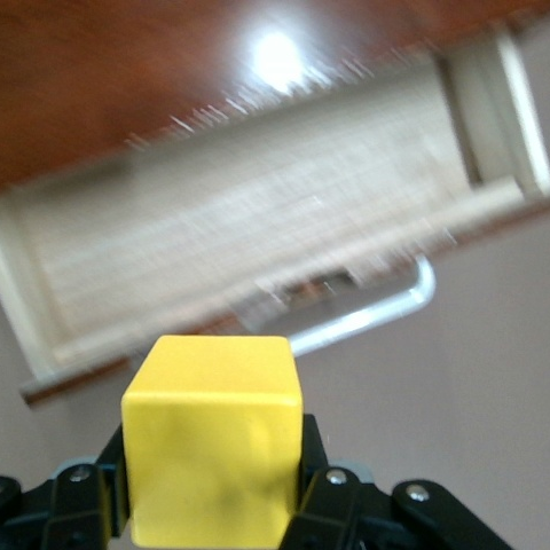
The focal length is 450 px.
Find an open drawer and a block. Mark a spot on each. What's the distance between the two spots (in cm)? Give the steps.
Open drawer: at (250, 246), depth ≈ 29.7 cm
Block: at (211, 434), depth ≈ 12.3 cm
Gap in the image plane ≈ 6.5 cm
Depth gap = 29.7 − 12.3 = 17.4 cm
Straight-line distance = √(gap in the image plane² + depth gap²) = √(6.5² + 17.4²) = 18.6 cm
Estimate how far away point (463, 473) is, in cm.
45.7
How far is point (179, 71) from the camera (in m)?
0.20
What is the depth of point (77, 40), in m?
0.20
